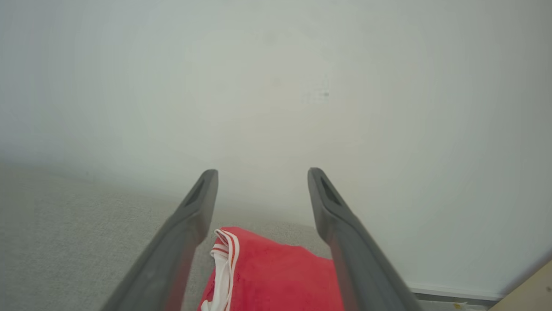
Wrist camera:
deeper object, the garment at x=274, y=281 vs the pale wall at x=270, y=78 = pale wall
estimated 3D distance, point x=273, y=127 to the pale wall at x=270, y=78 (m) = 0.09
foreground pick, point x=35, y=169 vs point x=484, y=193 = point x=35, y=169
camera-to-point x=490, y=46 distance (m) = 0.40
distance from camera to point x=460, y=281 (m) = 0.65
distance to point x=517, y=176 minus distance to point x=273, y=127 (m) = 0.07
depth of point x=495, y=54 (m) = 0.40
3D dist the garment at x=274, y=281 to point x=35, y=169 (m) = 0.56
